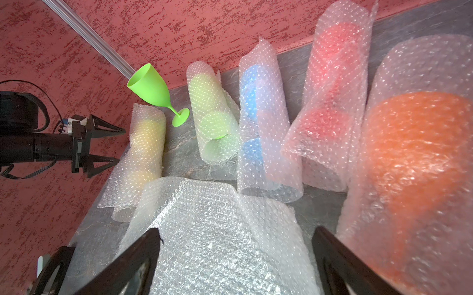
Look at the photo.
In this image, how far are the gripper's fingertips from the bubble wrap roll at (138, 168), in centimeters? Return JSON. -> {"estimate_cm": 37.0}
